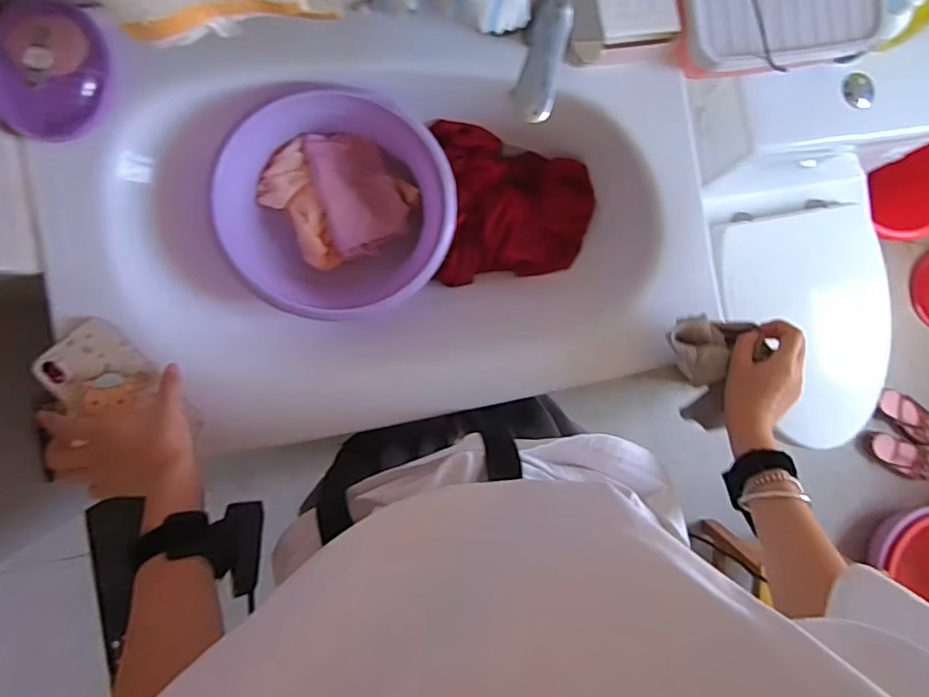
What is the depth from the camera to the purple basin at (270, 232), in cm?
64.8
